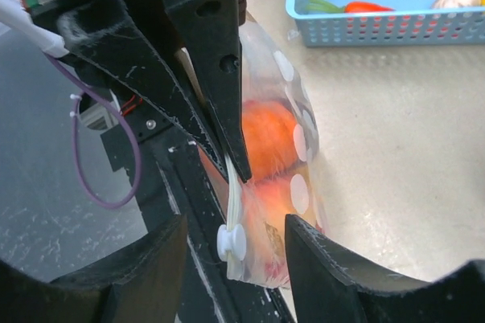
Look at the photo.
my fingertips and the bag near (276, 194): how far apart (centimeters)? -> 8.9cm
